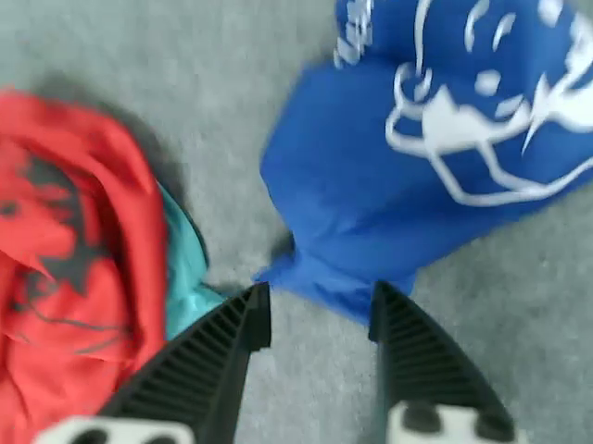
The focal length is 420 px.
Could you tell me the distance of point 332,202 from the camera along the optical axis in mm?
212

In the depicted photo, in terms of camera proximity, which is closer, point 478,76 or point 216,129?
point 478,76

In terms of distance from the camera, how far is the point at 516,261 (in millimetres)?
252

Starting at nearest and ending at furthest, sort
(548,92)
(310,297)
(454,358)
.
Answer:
1. (454,358)
2. (548,92)
3. (310,297)

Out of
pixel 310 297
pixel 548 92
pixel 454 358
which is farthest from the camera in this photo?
pixel 310 297

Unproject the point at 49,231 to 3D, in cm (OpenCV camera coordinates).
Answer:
(-11.9, 0.4, 20.4)

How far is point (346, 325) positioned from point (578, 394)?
14.6 cm

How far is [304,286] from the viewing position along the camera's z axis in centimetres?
24.4

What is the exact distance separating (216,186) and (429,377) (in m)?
0.202

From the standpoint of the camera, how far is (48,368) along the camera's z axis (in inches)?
8.94

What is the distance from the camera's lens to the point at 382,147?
20.9 cm

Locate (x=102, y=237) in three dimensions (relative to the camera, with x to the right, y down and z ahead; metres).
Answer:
(-0.101, 0.007, 0.220)

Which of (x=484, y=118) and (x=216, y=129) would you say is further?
(x=216, y=129)

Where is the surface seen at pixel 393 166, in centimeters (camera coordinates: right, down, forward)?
(4.9, -2.8, 20.8)

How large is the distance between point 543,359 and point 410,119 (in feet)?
0.556

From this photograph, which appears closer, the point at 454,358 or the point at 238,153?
the point at 454,358

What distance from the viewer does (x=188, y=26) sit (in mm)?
265

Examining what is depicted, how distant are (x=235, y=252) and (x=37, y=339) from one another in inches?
4.52

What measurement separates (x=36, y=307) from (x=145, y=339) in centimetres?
5.6

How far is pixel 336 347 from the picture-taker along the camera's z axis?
264 mm

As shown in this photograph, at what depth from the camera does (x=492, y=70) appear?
201 mm

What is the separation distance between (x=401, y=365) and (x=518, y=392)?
0.692ft

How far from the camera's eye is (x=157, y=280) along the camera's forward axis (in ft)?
0.760
